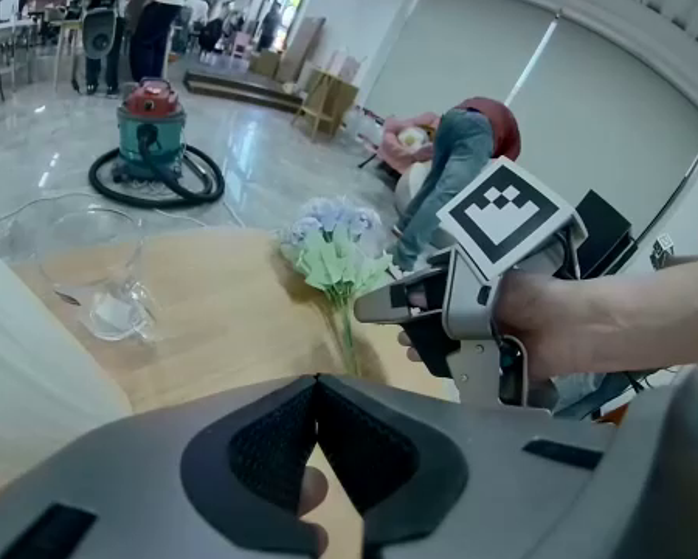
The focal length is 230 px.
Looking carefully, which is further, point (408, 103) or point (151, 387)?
point (408, 103)

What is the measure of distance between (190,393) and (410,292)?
0.208 meters

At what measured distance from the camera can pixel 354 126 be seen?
8.431ft

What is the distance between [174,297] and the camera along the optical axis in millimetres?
209

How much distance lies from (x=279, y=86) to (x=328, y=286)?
13.506 ft

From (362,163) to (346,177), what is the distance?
51.6 centimetres

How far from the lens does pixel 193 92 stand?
1.847 meters

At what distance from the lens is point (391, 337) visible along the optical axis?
327 millimetres

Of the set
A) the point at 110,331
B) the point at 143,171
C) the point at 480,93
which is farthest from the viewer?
the point at 480,93

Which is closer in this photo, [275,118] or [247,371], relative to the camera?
[247,371]

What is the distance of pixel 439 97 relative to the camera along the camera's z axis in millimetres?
2138

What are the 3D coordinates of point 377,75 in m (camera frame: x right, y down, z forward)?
(0.476, -2.712, 2.516)

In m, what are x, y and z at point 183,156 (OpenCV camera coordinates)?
(-0.917, -0.691, 1.014)

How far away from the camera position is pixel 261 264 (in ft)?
0.976

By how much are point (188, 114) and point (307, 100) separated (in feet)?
4.477

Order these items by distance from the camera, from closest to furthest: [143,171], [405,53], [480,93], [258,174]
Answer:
1. [143,171]
2. [258,174]
3. [480,93]
4. [405,53]

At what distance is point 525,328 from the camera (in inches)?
5.08

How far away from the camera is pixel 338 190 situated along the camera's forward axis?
5.512ft

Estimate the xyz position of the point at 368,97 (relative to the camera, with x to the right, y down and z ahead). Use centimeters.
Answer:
(33.8, -247.6, 269.5)

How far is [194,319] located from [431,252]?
1729 millimetres

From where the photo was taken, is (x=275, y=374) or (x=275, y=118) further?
(x=275, y=118)

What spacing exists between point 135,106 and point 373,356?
1.193 meters

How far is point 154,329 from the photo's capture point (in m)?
0.179
